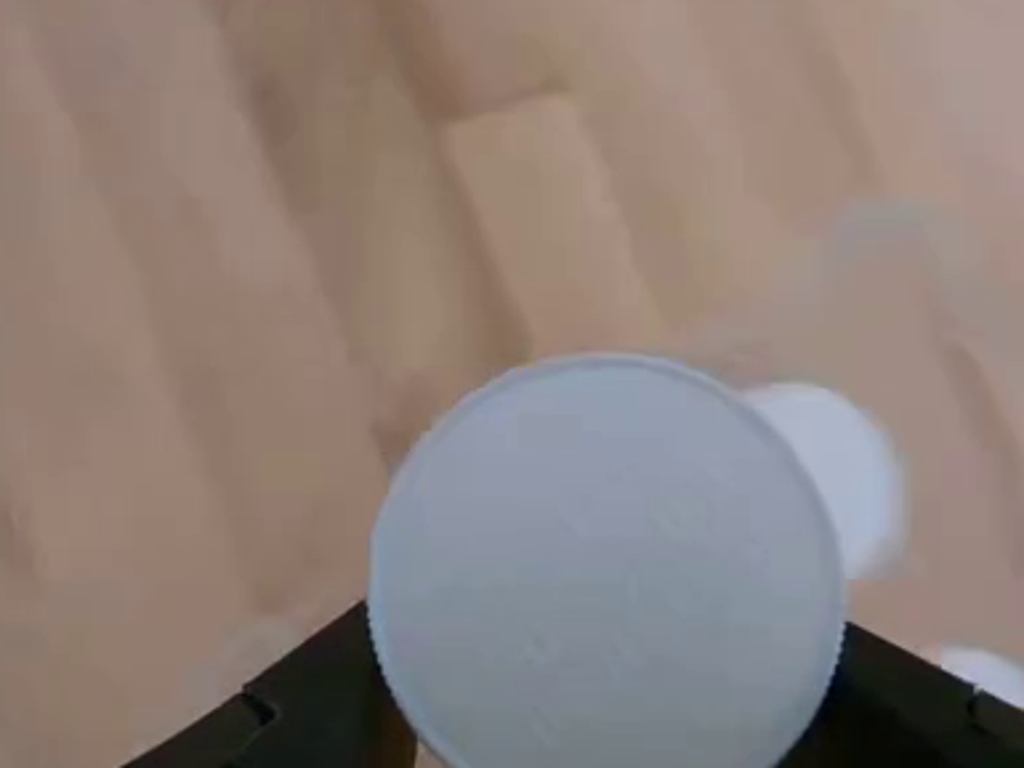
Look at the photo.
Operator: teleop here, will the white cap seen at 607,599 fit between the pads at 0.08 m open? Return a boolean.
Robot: true
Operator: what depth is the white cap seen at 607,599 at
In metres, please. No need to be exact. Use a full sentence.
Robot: The camera sees the white cap seen at 607,599 at a depth of 0.08 m.
